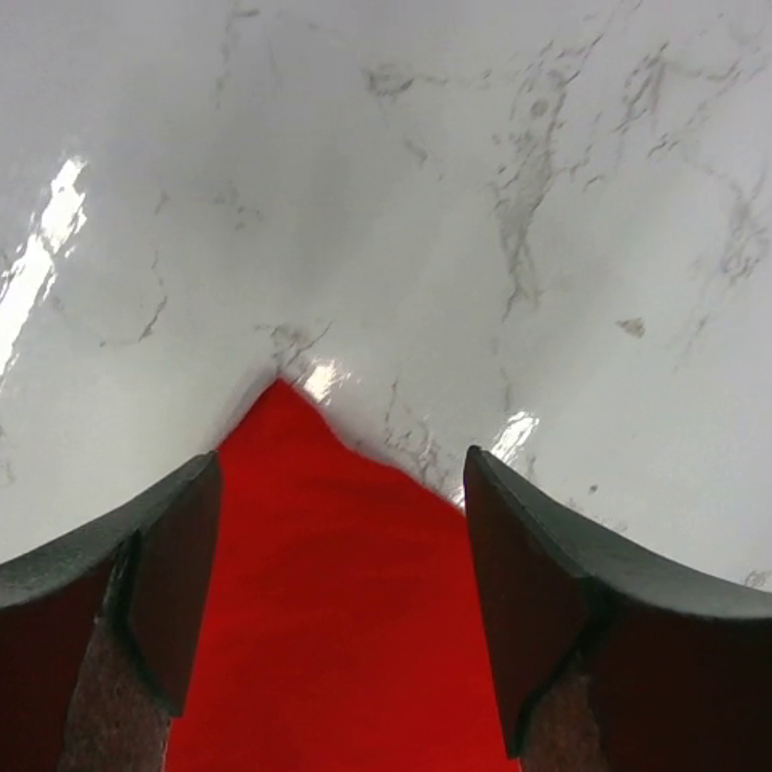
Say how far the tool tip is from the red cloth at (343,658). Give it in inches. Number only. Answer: 4.6
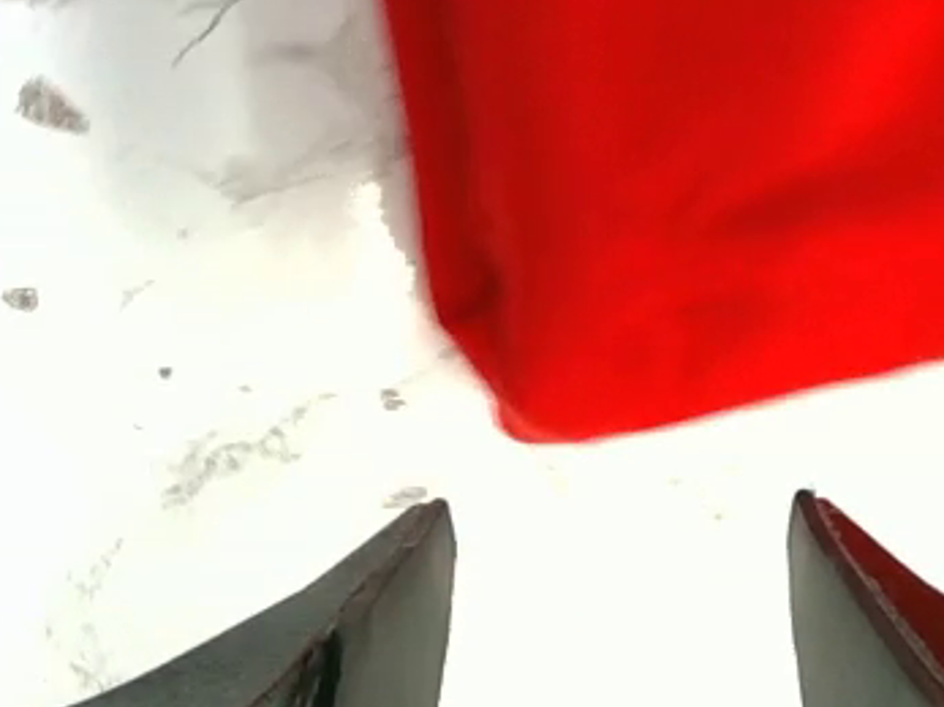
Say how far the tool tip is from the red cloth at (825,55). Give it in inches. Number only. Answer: 4.0
